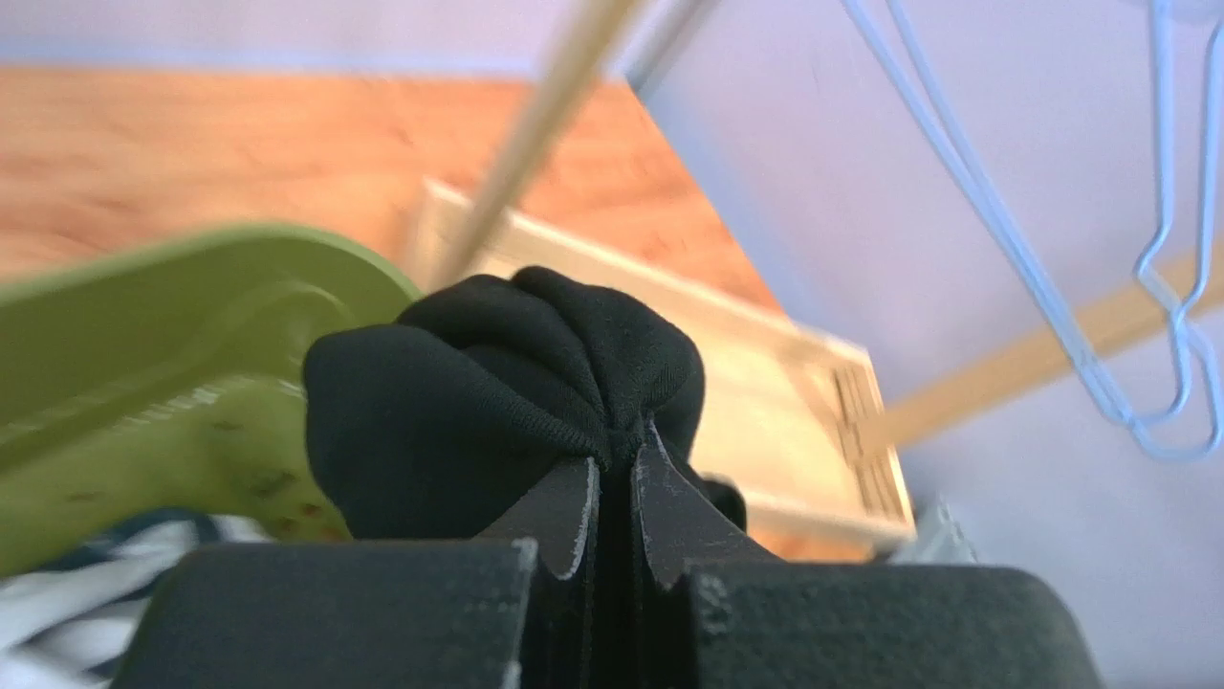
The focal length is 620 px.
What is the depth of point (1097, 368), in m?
0.637
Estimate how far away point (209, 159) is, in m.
0.500
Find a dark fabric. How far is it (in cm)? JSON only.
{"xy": [512, 379], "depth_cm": 12.7}
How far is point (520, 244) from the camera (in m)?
0.596
